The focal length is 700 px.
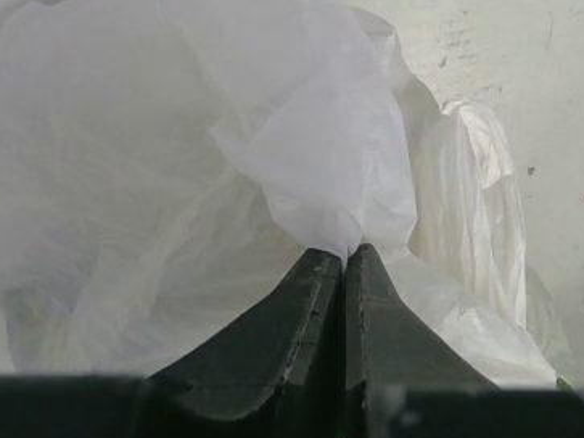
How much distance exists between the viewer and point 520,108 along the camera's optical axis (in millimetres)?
320

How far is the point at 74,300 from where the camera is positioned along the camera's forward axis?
232mm

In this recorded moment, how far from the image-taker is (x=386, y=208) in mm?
140

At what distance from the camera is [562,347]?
1.315 feet

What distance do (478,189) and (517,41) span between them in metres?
0.169

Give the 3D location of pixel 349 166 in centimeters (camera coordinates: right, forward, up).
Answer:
(1.2, 13.7, 1.0)

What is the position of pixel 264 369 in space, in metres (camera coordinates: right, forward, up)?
(-0.003, 0.082, -0.017)

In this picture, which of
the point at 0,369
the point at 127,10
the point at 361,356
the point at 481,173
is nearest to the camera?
the point at 361,356

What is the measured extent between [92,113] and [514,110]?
0.195 meters

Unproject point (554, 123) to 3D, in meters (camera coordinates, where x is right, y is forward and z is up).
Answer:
(0.132, 0.335, 0.048)

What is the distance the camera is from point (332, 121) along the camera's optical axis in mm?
138

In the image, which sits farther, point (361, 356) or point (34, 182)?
point (34, 182)

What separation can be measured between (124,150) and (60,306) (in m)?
0.055

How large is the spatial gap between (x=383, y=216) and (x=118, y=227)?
0.109 m

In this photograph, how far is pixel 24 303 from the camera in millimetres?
237

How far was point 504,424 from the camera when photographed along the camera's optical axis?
3.1cm

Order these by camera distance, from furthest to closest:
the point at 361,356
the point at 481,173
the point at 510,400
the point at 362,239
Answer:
the point at 481,173 → the point at 362,239 → the point at 361,356 → the point at 510,400

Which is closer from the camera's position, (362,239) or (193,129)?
(362,239)

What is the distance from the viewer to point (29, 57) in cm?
21.1

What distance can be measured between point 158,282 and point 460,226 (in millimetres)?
85

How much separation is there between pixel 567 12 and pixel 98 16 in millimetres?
216

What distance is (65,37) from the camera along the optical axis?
0.212m
